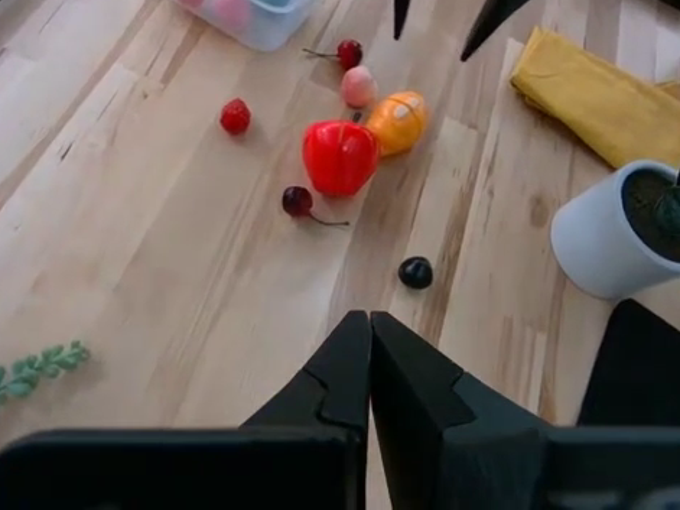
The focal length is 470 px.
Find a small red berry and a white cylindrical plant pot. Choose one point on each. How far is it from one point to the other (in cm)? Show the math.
Small red berry: pixel (236, 113), depth ≈ 35.1 cm
White cylindrical plant pot: pixel (608, 262), depth ≈ 36.2 cm
Difference across the image ≈ 30.9 cm
Depth difference = 36.2 - 35.1 = 1.1 cm
Total distance = √(difference across the image² + depth difference²) = √(30.9² + 1.1²) = 30.9 cm
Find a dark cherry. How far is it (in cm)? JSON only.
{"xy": [415, 270], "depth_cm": 34.3}
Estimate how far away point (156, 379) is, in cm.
28.9
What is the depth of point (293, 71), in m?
0.404
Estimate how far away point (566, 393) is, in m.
0.359
